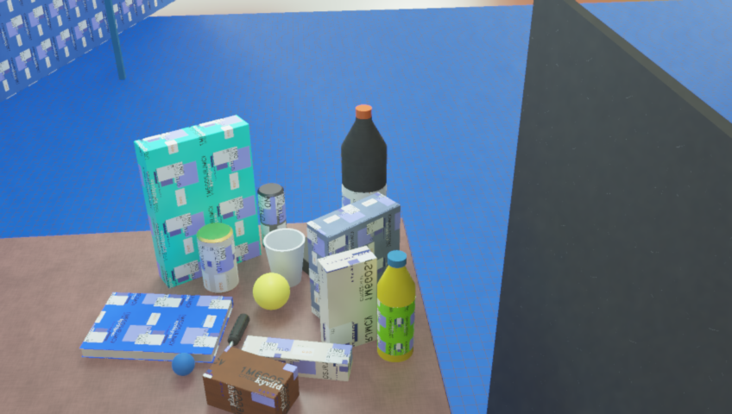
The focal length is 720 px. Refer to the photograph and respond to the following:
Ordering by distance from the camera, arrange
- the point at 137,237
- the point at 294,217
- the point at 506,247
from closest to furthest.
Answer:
the point at 137,237 < the point at 506,247 < the point at 294,217

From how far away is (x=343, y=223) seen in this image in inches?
47.35

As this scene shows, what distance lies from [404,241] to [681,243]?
70.5cm

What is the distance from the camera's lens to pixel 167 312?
1275mm

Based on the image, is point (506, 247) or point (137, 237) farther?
point (506, 247)

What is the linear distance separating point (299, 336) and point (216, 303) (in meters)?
0.172

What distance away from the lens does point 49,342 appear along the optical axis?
1238 mm

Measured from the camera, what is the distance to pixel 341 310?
1171 millimetres

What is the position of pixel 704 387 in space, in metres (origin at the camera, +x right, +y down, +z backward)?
(0.391, 0.209, -0.827)

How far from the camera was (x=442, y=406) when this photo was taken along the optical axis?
1.108m

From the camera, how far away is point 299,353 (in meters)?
1.157

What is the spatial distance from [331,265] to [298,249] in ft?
0.669

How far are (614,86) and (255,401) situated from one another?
0.695m

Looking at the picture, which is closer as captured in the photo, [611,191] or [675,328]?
[675,328]

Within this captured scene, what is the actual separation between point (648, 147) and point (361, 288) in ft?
1.606

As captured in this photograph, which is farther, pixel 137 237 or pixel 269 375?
pixel 137 237

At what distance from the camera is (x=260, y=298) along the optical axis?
4.191ft

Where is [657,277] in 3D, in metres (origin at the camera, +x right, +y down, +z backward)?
(0.377, 0.091, -0.929)

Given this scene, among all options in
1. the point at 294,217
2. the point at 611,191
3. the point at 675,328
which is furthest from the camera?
the point at 294,217

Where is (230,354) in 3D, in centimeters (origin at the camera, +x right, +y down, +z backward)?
(-21.1, 23.1, -112.1)

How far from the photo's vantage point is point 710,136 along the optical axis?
2.586ft

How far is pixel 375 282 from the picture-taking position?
117.4 centimetres

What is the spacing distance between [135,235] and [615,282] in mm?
983
